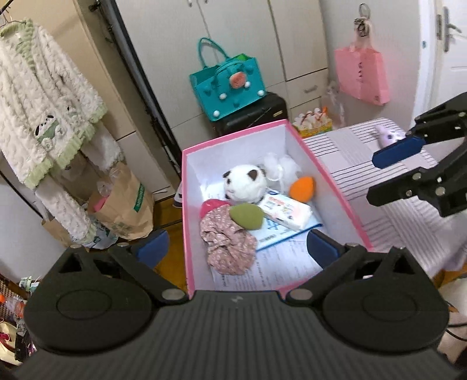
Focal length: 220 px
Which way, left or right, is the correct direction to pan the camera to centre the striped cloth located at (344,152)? right
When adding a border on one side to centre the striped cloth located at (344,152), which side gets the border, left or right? right
